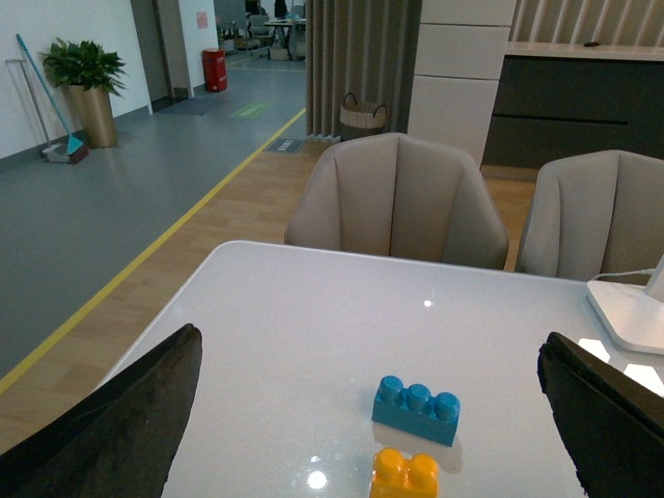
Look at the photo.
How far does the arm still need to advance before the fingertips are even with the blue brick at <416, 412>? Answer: Still 0.226 m.
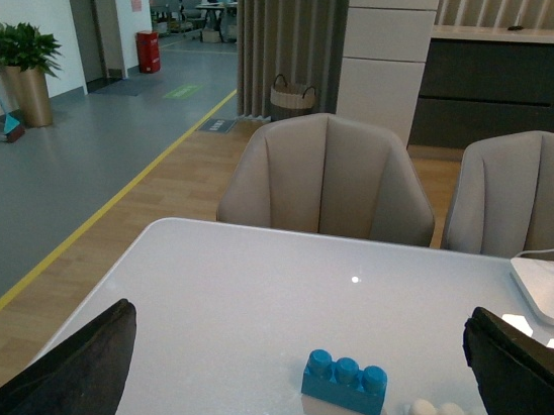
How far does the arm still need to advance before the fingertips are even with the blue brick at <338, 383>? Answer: Still 0.229 m.
